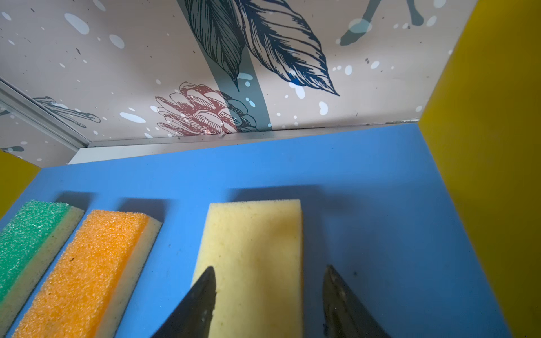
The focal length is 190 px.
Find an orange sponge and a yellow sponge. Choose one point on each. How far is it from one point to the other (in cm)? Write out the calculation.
Orange sponge: pixel (79, 303), depth ≈ 13.4 cm
Yellow sponge: pixel (252, 234), depth ≈ 12.7 cm
Offset in the image plane ≈ 13.2 cm
Depth offset = 13.4 - 12.7 = 0.7 cm
Distance = √(offset in the image plane² + depth offset²) = √(13.2² + 0.7²) = 13.2 cm
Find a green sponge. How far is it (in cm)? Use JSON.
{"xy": [49, 222], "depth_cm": 18.9}
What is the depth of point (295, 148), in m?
0.182
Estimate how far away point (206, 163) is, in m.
0.202
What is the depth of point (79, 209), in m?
0.206
